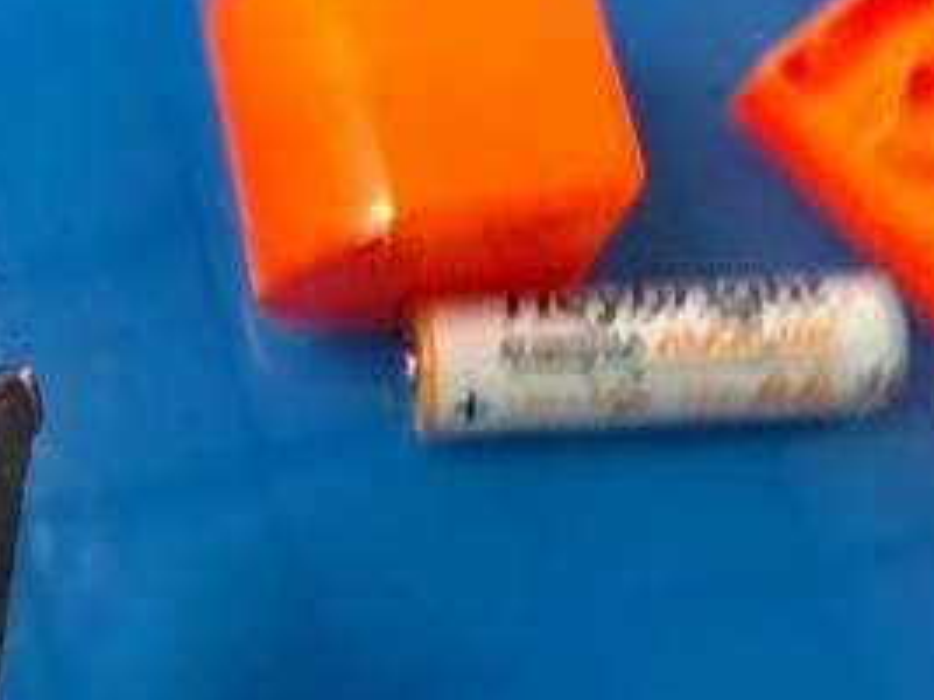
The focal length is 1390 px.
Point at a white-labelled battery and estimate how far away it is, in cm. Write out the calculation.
Pixel: (683, 351)
Edges: (410, 365), (906, 340)
Size in pixels = √((906 − 410)² + (365 − 340)²) = 497 px
True size ≈ 4.8 cm
Distance = focal length × true size / size in pixels = 1390 × 4.8 / 497 = 13.4 cm
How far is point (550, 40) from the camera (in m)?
0.123
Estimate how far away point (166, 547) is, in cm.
13.6
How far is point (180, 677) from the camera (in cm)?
13.2
